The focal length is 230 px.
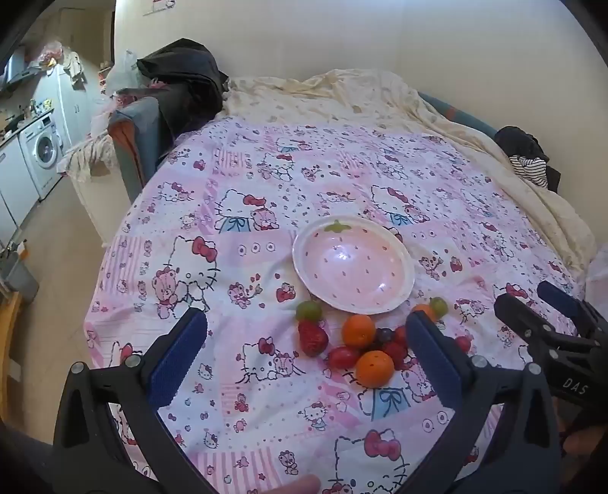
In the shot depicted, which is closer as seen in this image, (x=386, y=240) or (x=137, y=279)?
(x=137, y=279)

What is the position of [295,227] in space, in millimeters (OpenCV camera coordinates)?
(-18, -28, 396)

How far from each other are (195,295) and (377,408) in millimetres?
268

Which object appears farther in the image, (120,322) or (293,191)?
(293,191)

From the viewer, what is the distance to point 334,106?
3.637 feet

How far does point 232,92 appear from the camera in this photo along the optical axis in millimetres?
1076

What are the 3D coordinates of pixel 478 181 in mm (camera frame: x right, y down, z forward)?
(647, -234, 675)

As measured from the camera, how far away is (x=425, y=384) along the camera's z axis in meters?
0.217

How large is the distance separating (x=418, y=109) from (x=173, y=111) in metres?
1.293

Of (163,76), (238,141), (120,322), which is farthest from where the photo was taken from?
(163,76)

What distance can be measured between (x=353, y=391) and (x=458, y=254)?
332 millimetres

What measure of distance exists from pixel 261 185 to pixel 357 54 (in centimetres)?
150.4

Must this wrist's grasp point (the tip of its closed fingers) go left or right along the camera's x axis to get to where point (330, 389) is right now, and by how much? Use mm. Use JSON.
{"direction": "right", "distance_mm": 28}

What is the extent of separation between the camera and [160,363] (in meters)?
0.065

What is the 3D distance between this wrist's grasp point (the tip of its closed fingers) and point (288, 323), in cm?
16.6

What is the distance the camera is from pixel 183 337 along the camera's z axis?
84mm

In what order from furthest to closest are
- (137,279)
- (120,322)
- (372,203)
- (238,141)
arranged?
(238,141), (372,203), (137,279), (120,322)

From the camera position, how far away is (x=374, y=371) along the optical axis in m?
0.211

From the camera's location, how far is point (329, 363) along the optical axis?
25.1 centimetres

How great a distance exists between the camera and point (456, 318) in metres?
0.300

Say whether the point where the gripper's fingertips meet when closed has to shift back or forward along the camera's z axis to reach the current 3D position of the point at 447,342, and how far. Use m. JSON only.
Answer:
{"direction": "back", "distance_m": 0.055}

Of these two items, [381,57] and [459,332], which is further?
[381,57]

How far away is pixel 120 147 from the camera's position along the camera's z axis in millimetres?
355

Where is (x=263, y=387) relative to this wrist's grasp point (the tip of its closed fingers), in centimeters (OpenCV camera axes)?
(-4.5, 12.1, 8.7)

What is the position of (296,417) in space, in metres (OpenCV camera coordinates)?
(-0.009, 0.177, 0.190)

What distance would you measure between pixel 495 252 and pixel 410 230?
8.80 inches

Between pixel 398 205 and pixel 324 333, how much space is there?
0.349 m
